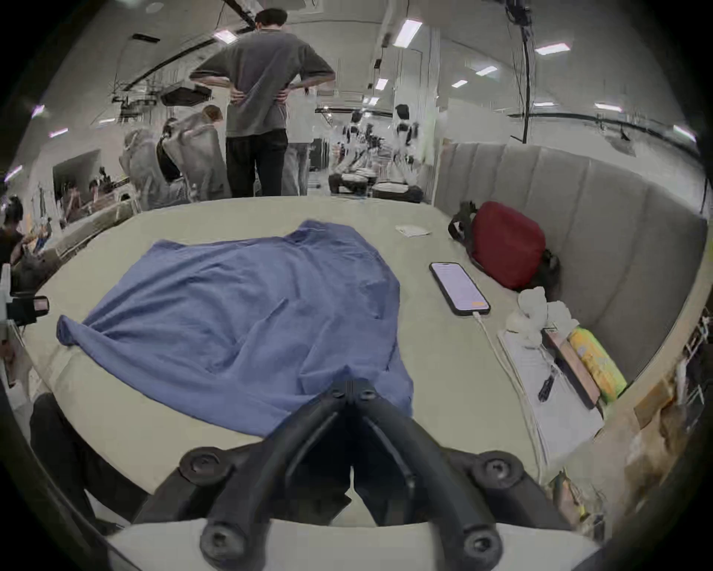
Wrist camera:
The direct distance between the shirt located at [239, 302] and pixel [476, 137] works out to 3.355 m.
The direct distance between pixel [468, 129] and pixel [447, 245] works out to 2.860 m.
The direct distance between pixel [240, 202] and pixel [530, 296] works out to 1.133 m.
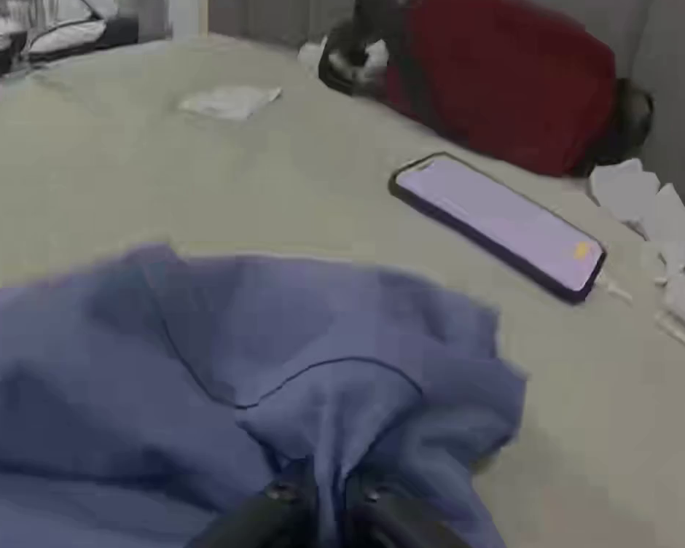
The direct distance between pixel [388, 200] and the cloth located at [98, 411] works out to 0.198 m.
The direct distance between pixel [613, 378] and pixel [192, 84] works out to 0.450 m.
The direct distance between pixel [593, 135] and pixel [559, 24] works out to 0.110 m.
